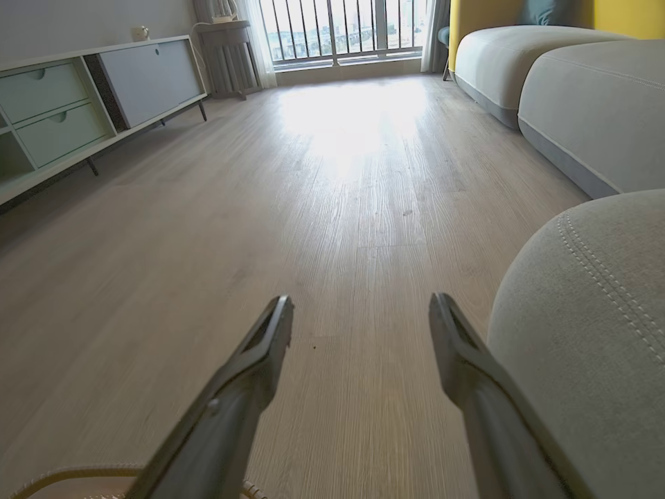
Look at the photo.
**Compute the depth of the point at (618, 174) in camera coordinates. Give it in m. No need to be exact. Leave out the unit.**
0.72

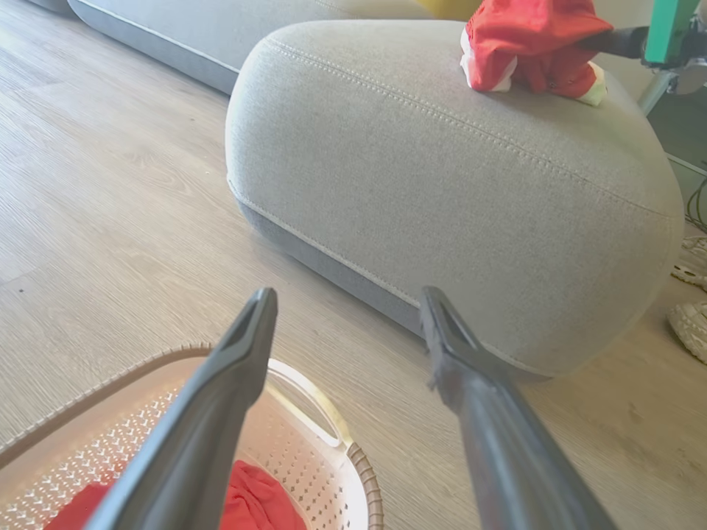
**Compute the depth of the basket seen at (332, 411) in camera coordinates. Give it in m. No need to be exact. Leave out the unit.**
0.29

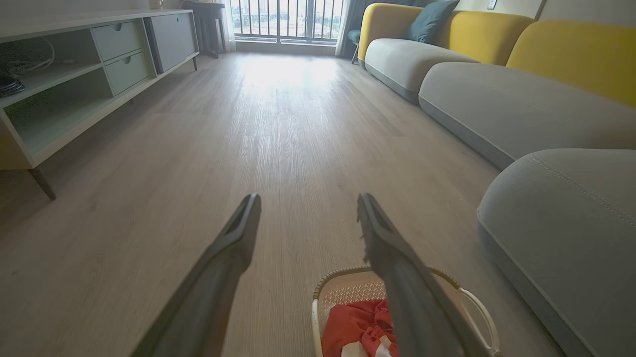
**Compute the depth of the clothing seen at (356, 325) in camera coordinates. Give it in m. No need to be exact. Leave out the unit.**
0.47

